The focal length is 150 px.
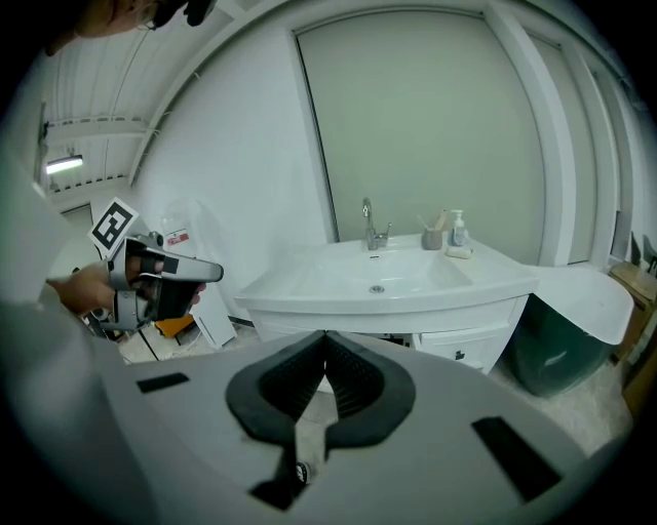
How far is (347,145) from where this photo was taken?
31.98 inches

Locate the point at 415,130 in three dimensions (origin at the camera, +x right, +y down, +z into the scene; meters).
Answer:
(0.494, -0.721, 0.667)

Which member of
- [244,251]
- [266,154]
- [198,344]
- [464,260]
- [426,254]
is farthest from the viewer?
[198,344]

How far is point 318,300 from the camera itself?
0.42 m

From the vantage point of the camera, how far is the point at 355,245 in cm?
84.2

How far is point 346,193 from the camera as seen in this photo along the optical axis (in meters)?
0.92

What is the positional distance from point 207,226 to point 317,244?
109.4 cm

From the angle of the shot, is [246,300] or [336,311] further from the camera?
[246,300]

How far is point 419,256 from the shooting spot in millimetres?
666

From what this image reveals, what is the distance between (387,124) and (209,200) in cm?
143.6

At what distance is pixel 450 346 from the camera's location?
0.36m

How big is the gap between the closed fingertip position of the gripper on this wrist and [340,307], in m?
0.32

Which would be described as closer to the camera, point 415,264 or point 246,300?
point 246,300

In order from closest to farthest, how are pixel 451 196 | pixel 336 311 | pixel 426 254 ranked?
pixel 336 311 < pixel 426 254 < pixel 451 196

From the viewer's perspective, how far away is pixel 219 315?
1266 mm

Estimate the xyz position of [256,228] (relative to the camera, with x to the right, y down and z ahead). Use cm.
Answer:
(-51.2, -20.7, 103.5)

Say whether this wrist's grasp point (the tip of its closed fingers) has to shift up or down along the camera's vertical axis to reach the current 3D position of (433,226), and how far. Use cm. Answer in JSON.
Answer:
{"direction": "up", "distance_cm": 20.2}

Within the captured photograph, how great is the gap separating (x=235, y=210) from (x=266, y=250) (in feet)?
1.30

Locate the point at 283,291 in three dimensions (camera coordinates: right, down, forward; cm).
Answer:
(-14.8, 11.5, 49.9)

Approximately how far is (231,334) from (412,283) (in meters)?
1.69

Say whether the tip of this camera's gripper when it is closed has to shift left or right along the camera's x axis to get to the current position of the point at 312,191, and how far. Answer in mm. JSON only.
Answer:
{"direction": "left", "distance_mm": 81}

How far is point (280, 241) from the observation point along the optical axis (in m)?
1.01

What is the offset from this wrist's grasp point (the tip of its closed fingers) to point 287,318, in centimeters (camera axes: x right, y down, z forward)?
(-13.7, 16.5, 41.5)

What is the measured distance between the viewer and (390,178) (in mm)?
811

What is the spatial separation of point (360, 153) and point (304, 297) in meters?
0.86

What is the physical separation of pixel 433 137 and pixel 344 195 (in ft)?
2.10
